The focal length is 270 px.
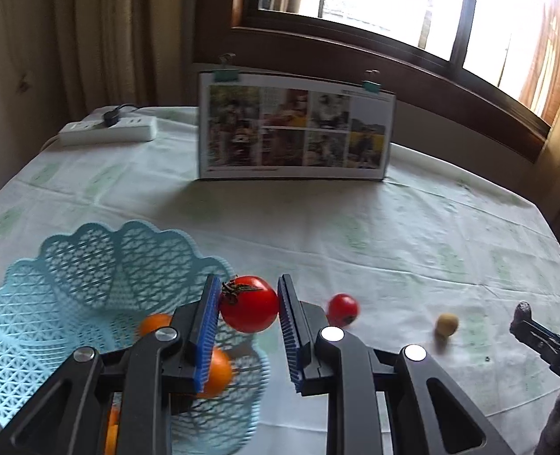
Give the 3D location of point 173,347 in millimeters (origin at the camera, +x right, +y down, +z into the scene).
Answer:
(-30, 35, 69)

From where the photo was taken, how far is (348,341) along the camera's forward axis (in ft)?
0.239

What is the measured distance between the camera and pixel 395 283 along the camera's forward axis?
278 mm

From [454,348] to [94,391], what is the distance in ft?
1.000

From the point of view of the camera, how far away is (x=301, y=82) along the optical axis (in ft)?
1.057

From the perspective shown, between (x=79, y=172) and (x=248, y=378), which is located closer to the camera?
(x=248, y=378)

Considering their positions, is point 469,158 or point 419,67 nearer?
point 419,67

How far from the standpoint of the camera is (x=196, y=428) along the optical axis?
0.138m

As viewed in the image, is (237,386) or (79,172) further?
(79,172)

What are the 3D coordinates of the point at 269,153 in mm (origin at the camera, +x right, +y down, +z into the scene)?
(-14, -98, 356)

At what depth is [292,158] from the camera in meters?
0.368

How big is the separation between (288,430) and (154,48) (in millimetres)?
792

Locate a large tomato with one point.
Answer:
[249, 309]

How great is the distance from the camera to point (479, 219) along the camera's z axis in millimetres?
404

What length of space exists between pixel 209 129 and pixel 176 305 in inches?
8.67

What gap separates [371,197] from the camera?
38.4 cm

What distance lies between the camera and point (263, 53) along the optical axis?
64.7 centimetres

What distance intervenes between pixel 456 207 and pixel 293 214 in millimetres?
311
